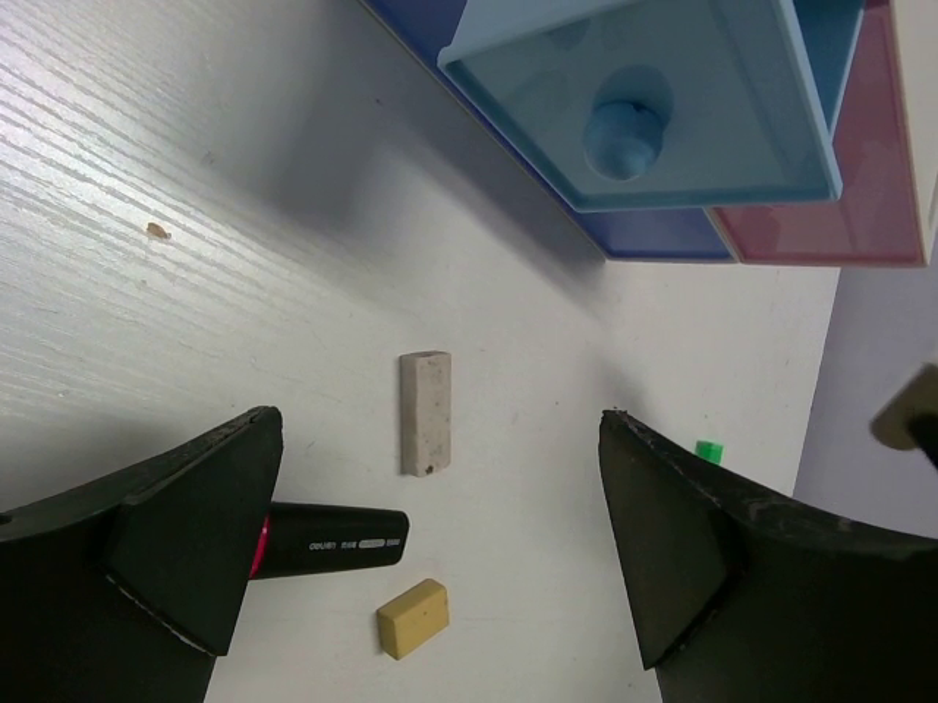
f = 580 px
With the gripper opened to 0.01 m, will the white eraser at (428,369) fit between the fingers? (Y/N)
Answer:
N
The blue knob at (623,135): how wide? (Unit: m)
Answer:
0.018 m
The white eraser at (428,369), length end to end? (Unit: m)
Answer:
0.055 m
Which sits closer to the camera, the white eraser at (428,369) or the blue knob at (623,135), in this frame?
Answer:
the blue knob
